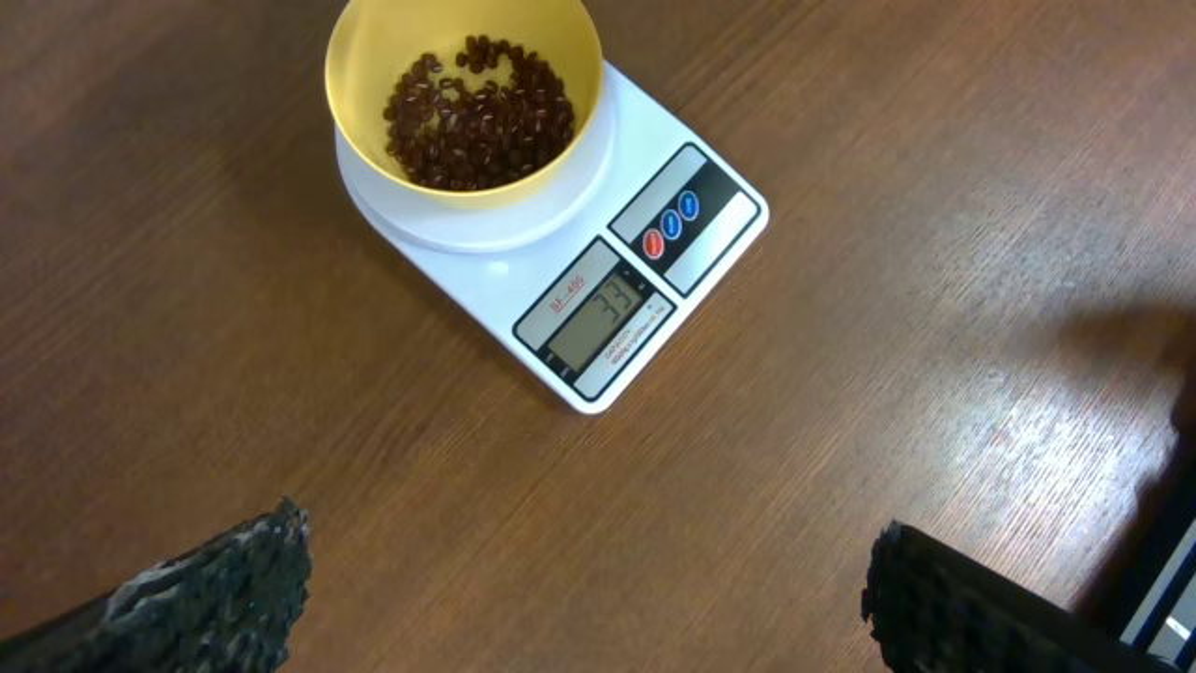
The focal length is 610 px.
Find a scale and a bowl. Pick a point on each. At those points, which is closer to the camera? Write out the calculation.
Scale: pixel (583, 268), depth: about 31.1 cm
Bowl: pixel (387, 28), depth: about 28.3 cm
Comparison: 28.3 < 31.1
Closer: bowl
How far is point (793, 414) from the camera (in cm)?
32.3
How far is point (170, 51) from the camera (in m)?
0.348
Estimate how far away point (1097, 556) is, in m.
0.317
